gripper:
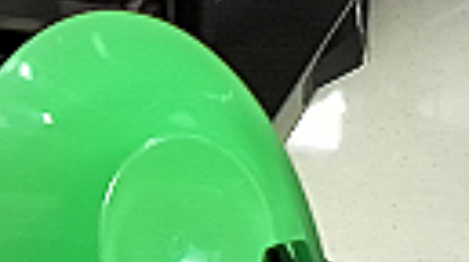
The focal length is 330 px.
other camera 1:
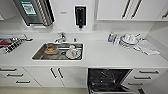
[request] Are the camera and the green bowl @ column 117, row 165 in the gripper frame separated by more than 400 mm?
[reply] nope
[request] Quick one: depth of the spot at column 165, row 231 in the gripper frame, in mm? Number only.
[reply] 182
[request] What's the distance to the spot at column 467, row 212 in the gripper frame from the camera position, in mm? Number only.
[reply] 652
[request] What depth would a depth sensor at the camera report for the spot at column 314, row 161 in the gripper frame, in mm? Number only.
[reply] 735
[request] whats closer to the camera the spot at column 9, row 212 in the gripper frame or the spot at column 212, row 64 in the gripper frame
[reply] spot at column 212, row 64 in the gripper frame
